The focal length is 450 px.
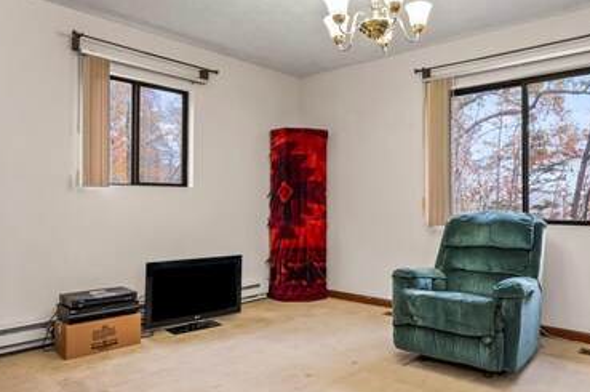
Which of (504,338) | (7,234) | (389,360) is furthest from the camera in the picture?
(7,234)

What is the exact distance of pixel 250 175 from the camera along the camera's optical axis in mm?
5002

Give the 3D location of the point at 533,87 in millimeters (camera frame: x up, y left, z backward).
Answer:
(924, -2034, -3587)

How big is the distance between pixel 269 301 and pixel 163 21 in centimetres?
286

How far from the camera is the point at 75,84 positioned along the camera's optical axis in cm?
385

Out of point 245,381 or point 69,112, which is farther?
point 69,112

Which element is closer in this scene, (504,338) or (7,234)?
(504,338)

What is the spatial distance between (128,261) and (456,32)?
11.5 feet

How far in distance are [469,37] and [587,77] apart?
1097mm

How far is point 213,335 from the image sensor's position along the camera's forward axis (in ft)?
12.2

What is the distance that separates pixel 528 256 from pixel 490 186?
1.04 meters

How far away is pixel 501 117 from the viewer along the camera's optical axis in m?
3.81

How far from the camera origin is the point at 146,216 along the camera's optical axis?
4227mm

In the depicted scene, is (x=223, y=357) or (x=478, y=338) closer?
(x=478, y=338)

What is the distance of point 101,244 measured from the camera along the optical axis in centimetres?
396

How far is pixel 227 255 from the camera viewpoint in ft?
15.6

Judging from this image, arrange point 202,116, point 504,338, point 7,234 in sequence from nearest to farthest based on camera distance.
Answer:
point 504,338 → point 7,234 → point 202,116

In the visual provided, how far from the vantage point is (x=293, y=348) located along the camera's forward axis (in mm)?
3305

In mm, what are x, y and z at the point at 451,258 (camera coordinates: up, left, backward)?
(-489, -1235, -3351)

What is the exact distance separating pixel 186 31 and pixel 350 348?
10.1ft

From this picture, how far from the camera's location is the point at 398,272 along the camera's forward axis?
2981 millimetres

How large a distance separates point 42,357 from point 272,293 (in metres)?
2.24

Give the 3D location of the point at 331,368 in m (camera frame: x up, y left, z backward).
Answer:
(-1.12, -0.25, -2.86)
